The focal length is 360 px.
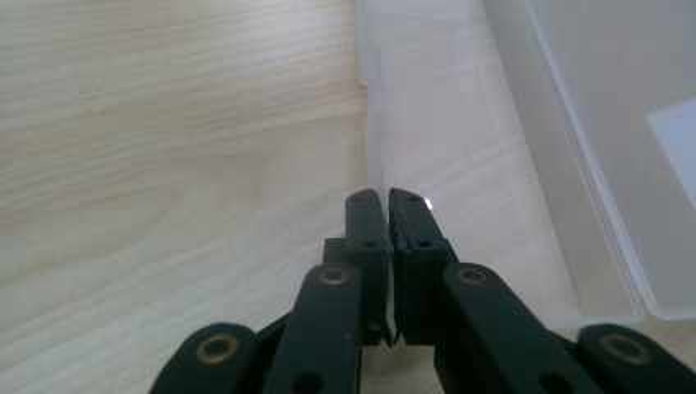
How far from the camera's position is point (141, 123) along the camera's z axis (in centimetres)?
12.3

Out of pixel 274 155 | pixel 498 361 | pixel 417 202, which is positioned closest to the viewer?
pixel 498 361

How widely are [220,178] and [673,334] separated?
0.14 metres

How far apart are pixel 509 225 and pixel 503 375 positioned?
89mm

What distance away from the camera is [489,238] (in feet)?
0.41

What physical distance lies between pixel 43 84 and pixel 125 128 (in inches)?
1.37

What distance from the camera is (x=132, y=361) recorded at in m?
0.09

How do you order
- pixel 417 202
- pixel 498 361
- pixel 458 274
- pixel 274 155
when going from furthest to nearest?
pixel 274 155 > pixel 417 202 > pixel 458 274 > pixel 498 361

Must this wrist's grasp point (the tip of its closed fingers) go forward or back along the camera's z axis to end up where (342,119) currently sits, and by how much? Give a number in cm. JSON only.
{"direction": "forward", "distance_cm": 2.4}

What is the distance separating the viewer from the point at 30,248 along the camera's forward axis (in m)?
0.10

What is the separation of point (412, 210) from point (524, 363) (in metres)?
0.05

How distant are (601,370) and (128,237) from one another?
0.382ft

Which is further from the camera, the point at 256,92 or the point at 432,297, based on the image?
the point at 256,92

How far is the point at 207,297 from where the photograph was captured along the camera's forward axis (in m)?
0.10

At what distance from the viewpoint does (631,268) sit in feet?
0.34

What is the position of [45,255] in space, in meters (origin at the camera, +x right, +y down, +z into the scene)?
(-0.086, 0.016, 0.100)

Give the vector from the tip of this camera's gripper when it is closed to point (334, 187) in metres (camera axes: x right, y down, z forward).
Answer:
(-0.014, -0.011, 0.010)

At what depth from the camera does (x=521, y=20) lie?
0.17 metres

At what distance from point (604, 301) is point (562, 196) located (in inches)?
1.47

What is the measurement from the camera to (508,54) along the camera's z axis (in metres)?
0.17

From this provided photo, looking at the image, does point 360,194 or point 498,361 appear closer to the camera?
point 498,361

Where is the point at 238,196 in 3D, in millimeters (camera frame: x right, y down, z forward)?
(-36, 0, 116)

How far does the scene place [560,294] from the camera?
0.11 meters

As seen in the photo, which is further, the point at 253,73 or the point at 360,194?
the point at 253,73

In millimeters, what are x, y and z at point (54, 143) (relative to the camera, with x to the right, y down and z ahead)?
(-95, -17, 115)

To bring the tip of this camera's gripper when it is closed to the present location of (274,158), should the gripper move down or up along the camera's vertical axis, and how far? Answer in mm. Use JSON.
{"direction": "up", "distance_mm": 21}

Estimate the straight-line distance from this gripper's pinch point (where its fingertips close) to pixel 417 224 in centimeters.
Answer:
3.1
